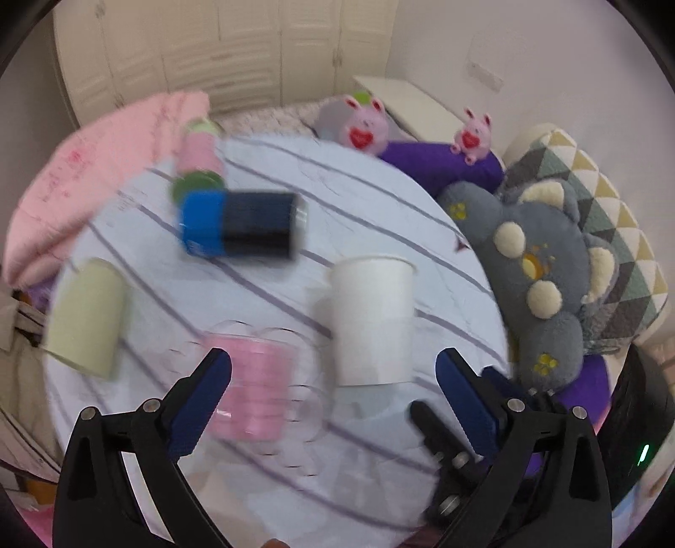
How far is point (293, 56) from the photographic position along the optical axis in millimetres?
1252

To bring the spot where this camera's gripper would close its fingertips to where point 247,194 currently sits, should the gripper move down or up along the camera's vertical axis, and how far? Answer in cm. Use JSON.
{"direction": "up", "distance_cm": 10.6}

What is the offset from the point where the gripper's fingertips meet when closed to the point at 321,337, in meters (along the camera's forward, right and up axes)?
(0.081, -0.008, -0.015)

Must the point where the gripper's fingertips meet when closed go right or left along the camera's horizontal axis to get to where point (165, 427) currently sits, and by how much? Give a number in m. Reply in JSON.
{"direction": "left", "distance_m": 0.051}

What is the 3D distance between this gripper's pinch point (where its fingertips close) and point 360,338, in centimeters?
4.1

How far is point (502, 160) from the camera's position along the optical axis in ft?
2.22

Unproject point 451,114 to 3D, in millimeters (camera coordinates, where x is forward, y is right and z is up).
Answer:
(1061, 629, 856)

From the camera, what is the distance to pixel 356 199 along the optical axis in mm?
294

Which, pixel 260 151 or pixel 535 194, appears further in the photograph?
pixel 535 194

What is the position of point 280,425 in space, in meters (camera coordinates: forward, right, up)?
(0.145, -0.033, -0.095)

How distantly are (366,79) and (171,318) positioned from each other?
64.00 inches

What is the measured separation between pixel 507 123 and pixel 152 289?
1266 mm

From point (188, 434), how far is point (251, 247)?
164mm

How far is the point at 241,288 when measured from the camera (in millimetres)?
229

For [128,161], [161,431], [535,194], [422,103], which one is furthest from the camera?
[422,103]

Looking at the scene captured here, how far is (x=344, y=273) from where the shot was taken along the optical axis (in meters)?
0.18

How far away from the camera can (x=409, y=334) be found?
0.577 feet

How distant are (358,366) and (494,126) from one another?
1226 mm

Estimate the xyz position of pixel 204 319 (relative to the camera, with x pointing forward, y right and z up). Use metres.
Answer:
(0.211, -0.113, -0.038)

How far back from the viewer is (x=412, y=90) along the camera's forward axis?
3.902ft

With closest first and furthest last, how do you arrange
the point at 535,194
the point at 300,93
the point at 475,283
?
the point at 475,283
the point at 535,194
the point at 300,93

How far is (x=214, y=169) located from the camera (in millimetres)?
235

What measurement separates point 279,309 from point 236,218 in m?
0.09

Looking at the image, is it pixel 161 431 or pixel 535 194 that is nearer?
pixel 161 431

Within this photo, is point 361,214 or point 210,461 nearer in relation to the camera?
point 210,461

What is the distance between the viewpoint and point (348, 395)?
189 millimetres

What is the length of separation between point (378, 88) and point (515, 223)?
3.585 ft
